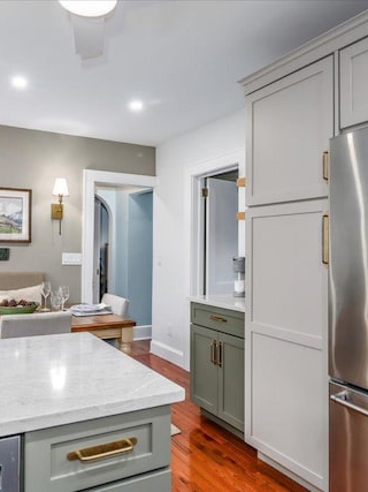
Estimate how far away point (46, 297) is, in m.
3.05
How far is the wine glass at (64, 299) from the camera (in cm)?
295.7
